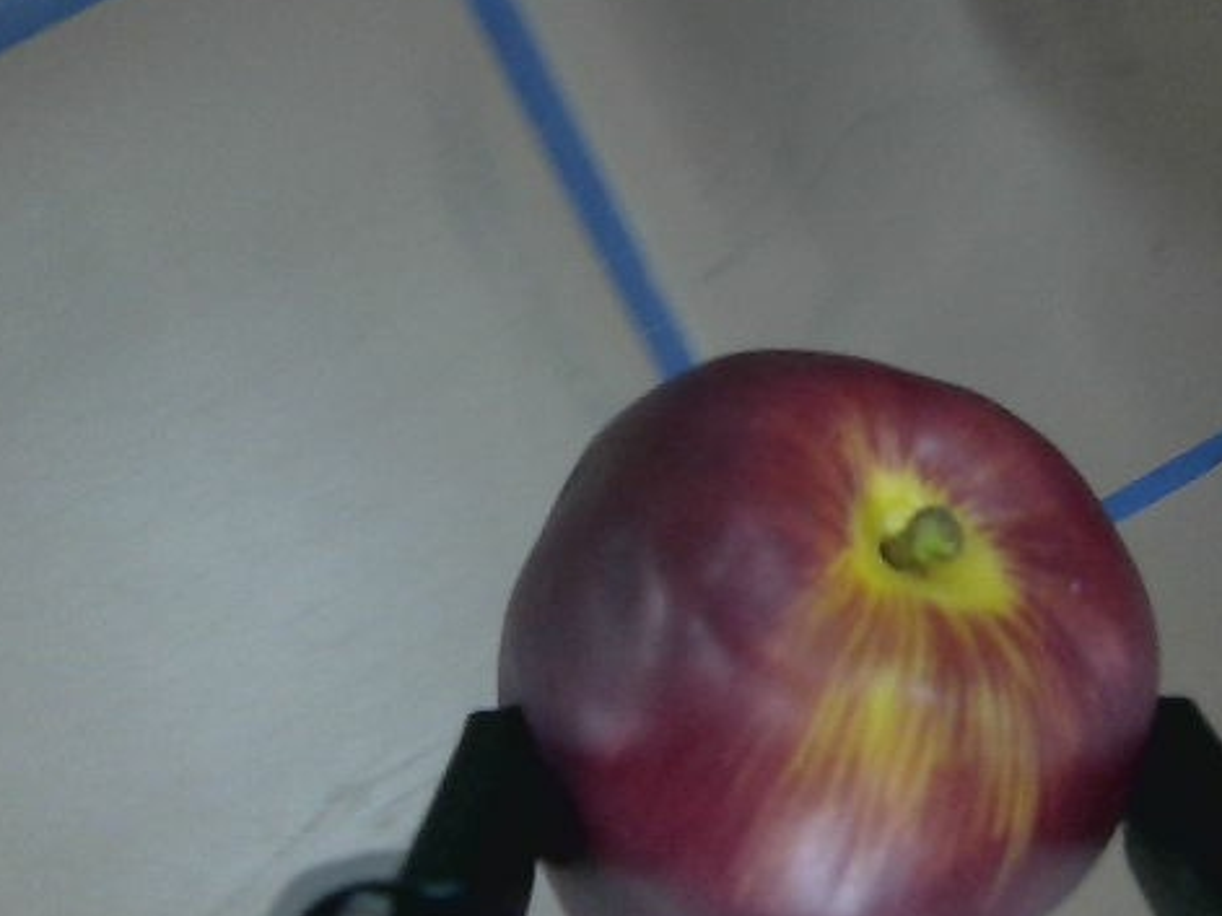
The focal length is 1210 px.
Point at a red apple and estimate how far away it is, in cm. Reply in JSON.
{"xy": [828, 650], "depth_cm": 12.2}
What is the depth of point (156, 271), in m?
0.261
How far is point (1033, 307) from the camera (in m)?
0.313
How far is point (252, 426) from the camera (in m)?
0.276
